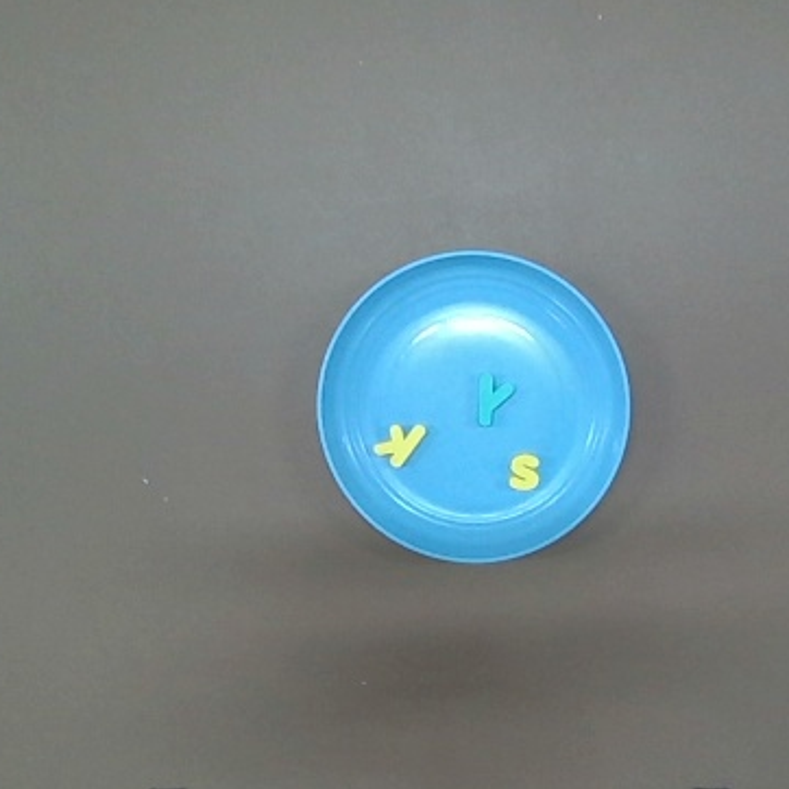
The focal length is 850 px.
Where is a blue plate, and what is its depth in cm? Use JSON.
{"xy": [474, 397], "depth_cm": 55.4}
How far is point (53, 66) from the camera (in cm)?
52.1
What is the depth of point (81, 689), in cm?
59.1
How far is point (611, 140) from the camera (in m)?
0.533
